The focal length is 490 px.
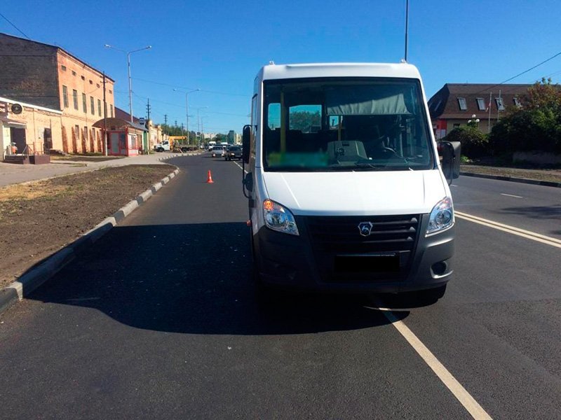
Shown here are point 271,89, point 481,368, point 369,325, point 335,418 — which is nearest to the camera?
point 335,418

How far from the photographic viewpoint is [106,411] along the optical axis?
3.15 metres

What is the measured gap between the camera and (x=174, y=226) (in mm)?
9820

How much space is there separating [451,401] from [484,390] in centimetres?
29

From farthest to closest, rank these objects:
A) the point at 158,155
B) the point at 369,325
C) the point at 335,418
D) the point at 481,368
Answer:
the point at 158,155
the point at 369,325
the point at 481,368
the point at 335,418

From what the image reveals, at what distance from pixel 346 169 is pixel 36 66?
4656cm

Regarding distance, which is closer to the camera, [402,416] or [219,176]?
[402,416]

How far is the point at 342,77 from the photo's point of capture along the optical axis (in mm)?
5332

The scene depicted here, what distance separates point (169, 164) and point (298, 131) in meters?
31.4

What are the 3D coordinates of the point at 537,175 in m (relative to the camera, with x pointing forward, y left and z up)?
(23.38, -12.25, 1.65)

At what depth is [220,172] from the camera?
2834 cm

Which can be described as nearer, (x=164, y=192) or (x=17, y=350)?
(x=17, y=350)

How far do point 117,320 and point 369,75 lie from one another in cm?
363

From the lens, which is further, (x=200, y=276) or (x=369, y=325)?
(x=200, y=276)

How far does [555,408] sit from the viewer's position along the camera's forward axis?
122 inches

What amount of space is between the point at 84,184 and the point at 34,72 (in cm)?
3258

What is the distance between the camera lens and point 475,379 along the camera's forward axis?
3.49 meters

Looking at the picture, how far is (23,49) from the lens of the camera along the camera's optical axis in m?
43.3

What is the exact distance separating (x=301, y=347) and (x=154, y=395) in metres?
1.27

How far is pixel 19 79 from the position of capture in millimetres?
44000

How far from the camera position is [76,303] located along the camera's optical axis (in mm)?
5199

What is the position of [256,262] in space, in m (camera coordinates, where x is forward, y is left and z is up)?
(4.73, 0.23, -0.51)

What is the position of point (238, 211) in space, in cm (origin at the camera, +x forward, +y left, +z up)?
(1177, 102, -4)
